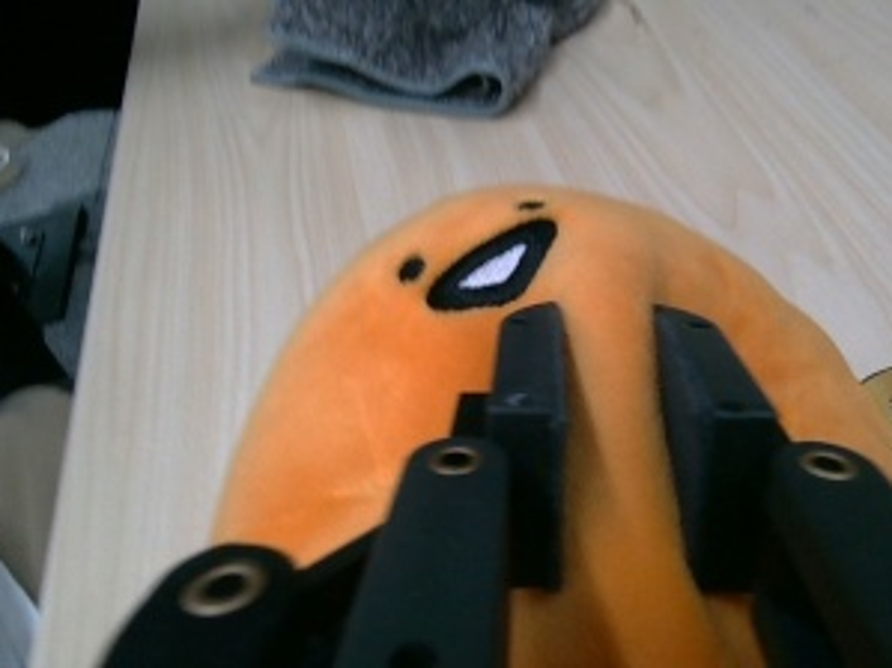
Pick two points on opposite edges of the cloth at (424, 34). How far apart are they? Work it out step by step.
Real size ≈ 13.8 cm
Opposite edges: (272, 34), (568, 34)
Apparent size = 568 - 272 = 296 px
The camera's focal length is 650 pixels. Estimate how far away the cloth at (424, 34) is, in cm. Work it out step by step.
Depth = focal length * real size / apparent size = 650 * 13.8 / 296 = 30.3 cm
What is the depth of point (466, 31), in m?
0.30
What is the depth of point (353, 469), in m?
0.10
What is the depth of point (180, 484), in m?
0.20
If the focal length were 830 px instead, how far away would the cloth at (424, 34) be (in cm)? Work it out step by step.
Depth = focal length * real size / apparent size = 830 * 13.8 / 296 = 38.7 cm
